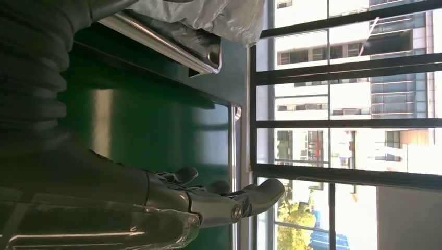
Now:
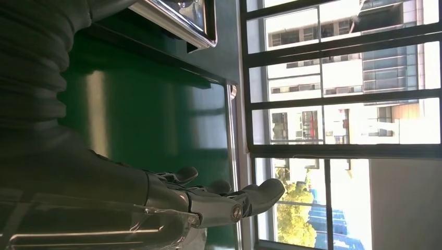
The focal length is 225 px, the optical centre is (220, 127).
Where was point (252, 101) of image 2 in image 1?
[258, 118]
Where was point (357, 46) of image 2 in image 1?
[366, 70]
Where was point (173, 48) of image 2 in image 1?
[175, 72]
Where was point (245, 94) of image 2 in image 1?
[251, 110]
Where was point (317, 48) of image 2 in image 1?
[325, 70]
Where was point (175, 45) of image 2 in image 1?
[177, 69]
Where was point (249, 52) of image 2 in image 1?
[257, 70]
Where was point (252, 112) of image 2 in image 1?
[257, 130]
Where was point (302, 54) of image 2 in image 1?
[310, 75]
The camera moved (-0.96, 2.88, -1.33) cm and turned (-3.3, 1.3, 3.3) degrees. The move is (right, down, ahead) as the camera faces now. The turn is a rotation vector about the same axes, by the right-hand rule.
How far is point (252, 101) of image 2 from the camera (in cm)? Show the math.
Same point in image 1: (258, 118)
Lens distortion: small
With the camera's turn undone = (258, 118) rotated by (3.3, -1.3, -3.3) degrees = (252, 103)
Shift in y = 103 − 101 = 2 px, too small to triangulate
Estimated depth ≈ 297.5 cm
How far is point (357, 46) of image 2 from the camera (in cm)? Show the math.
Same point in image 1: (366, 70)
Lens distortion: small
With the camera's turn undone = (366, 70) rotated by (3.3, -1.3, -3.3) degrees = (357, 49)
Shift in y = 49 − 46 = 3 px, too small to triangulate
Estimated depth ≈ 250.4 cm
